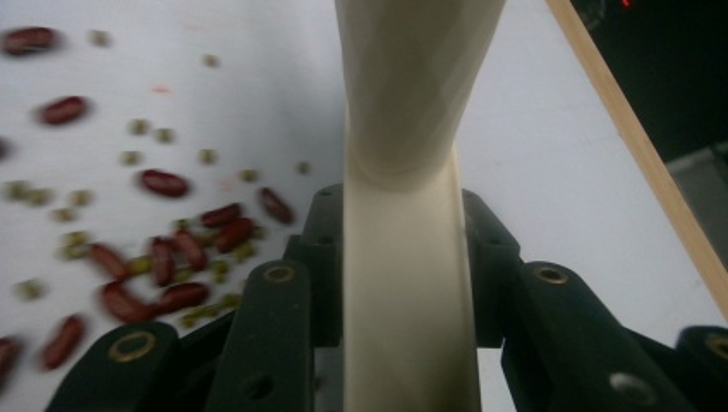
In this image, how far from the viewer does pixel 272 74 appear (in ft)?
0.537

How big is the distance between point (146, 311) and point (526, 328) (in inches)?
4.06

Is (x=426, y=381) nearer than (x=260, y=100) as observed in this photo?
Yes

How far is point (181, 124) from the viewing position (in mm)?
137

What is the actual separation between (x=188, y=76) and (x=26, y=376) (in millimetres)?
109

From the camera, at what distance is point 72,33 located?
13.2 cm

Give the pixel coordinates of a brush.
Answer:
(412,129)

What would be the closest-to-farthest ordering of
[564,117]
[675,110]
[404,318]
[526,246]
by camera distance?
[404,318]
[526,246]
[564,117]
[675,110]

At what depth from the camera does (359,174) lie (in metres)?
0.093

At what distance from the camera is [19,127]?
11.4 centimetres

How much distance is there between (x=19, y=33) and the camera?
0.122 meters

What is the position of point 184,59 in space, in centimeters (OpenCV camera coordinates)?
(-7.1, -5.8, 14.7)

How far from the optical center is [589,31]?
5.111 ft

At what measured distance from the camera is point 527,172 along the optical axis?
221mm

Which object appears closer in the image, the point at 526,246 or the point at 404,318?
the point at 404,318

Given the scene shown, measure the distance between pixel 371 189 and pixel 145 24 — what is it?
12.3 centimetres

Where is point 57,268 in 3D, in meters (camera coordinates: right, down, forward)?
(-0.088, 0.018, 0.106)

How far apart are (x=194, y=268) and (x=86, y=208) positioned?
3.7 cm
